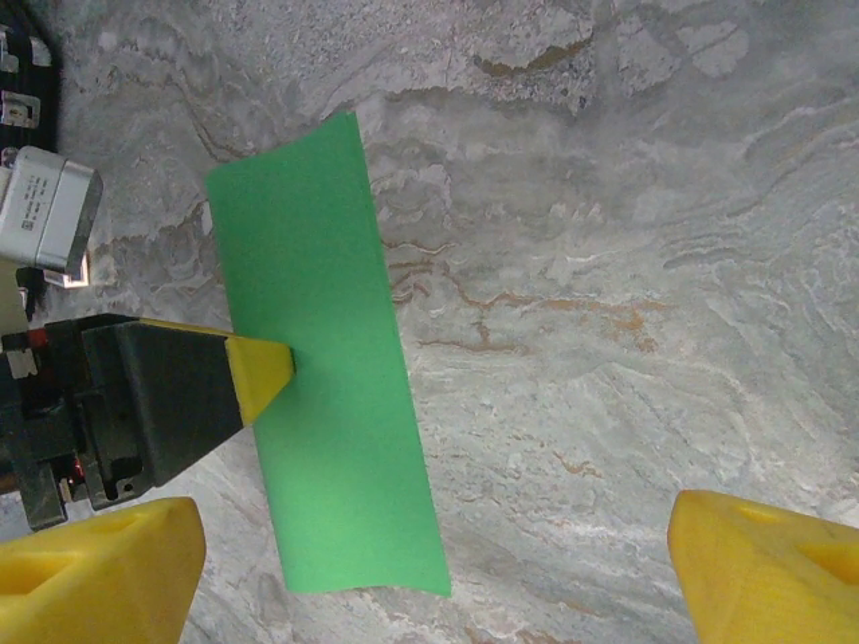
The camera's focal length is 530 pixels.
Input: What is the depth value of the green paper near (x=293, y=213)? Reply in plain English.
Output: 9.2 inches or so.
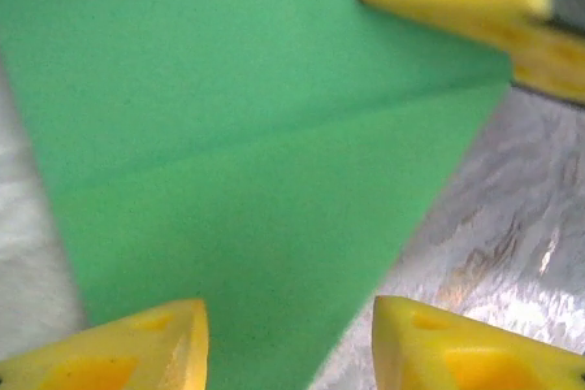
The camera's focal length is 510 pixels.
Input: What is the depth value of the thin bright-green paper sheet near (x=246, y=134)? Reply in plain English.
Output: 4.2 inches or so.
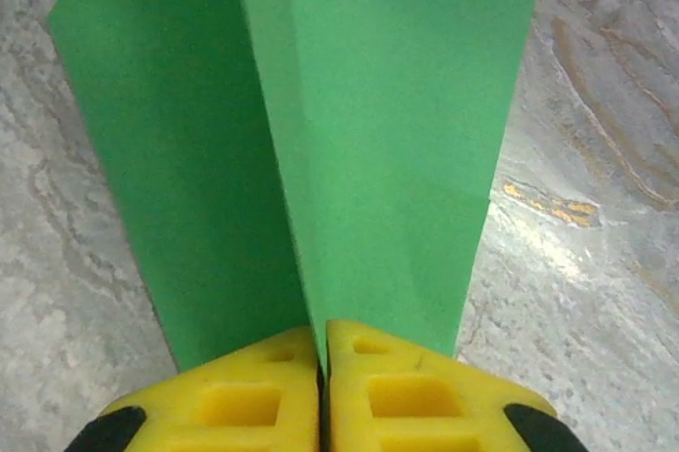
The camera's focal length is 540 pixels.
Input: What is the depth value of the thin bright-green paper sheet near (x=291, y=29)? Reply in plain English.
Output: 4.6 inches or so.
